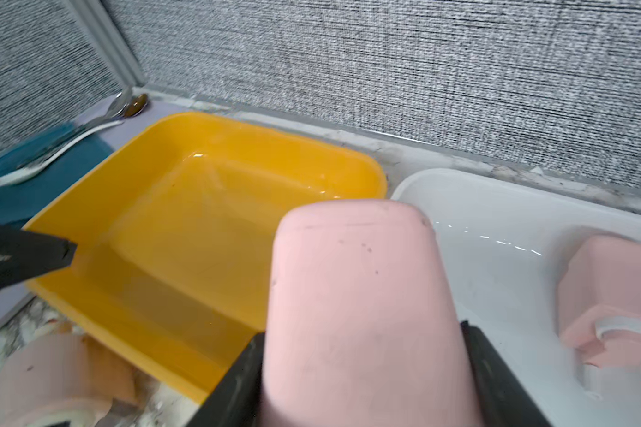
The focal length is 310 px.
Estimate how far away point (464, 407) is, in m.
0.069
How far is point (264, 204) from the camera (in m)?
0.417
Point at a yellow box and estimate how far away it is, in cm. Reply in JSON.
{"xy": [172, 216], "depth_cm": 41.7}
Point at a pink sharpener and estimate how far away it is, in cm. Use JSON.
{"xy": [366, 364], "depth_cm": 7.1}
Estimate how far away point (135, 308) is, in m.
0.341
